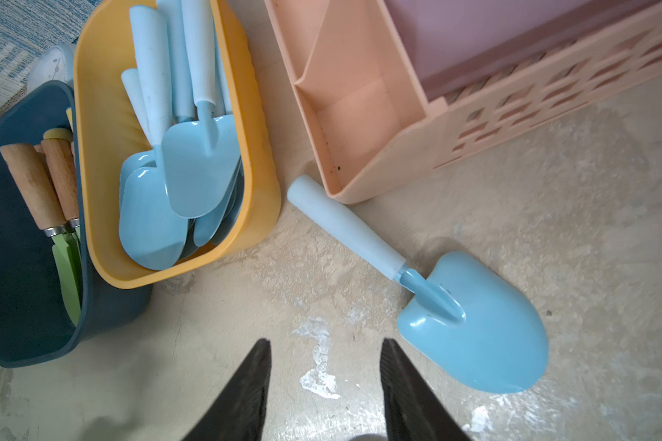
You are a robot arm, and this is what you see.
Straight-line distance from the fingertips of the gripper to the yellow box near [110, 133]: greater than 20 cm? True or false?
true

Where the yellow box near [110, 133] is the reference, is the pale blue plastic shovel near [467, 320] right or left of it in the photo?
right

As seen in the frame, should the yellow box near [110, 133] be carried up or down to reach the pale blue plastic shovel?
down

gripper goes 9 cm forward, fingertips short of the pale blue plastic shovel? True or false?
false

